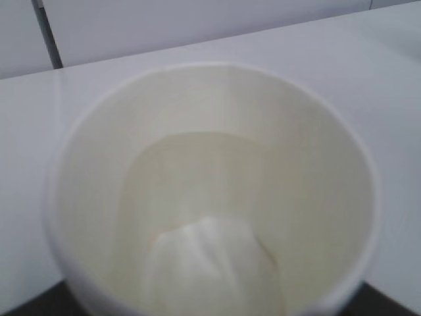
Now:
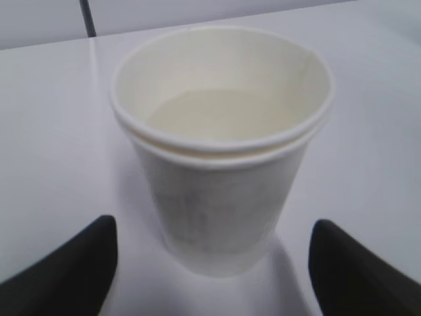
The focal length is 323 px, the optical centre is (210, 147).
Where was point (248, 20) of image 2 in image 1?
[231, 42]
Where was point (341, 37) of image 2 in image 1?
[332, 57]
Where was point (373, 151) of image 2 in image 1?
[390, 197]
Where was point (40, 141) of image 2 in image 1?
out of view
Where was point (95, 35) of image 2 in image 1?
[60, 64]
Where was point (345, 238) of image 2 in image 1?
on the gripper
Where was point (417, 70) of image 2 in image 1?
out of view
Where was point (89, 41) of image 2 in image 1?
[53, 74]
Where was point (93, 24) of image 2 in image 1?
[59, 54]
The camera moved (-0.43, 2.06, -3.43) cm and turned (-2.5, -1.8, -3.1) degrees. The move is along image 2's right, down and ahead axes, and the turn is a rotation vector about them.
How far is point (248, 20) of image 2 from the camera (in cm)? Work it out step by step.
Match in image 1: (231, 42)
Lens distortion: small
Without the rotation = (231, 42) rotated by (2.5, 1.8, 3.1) degrees = (248, 27)
Parallax in y = 27 - 20 = 7 px, too small to triangulate
Depth: about 36.2 cm
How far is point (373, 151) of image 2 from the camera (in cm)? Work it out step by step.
Match in image 1: (390, 197)
Lens distortion: small
Without the rotation = (390, 197) rotated by (2.5, 1.8, 3.1) degrees = (400, 193)
Parallax in y = 193 - 151 = 42 px
Pixels from centre = 193 - 147 = 46 px
Depth = (focal length * move down - pixels from centre * move ahead) / parallax = (323 * 2.06 - 46 * (-3.43)) / 42 = (665.38 - (-157.78)) / 42 = 823.16 / 42 = 19.6 cm
